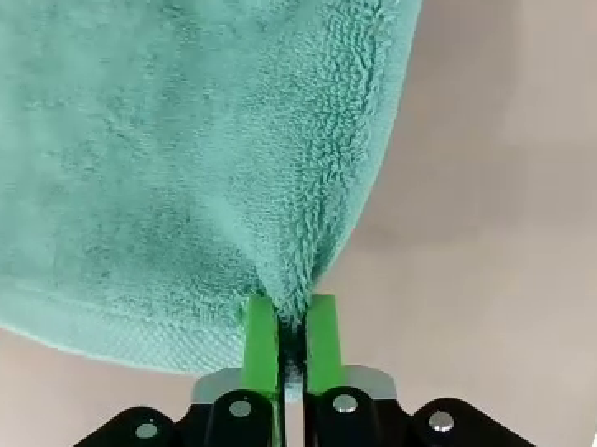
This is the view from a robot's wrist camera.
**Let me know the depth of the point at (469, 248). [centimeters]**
22.8 centimeters.

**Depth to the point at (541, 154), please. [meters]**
0.211 meters.

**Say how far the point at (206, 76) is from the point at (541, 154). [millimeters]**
125 millimeters.

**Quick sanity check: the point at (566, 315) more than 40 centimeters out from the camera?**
Nope.

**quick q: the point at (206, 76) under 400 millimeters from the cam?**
Yep.

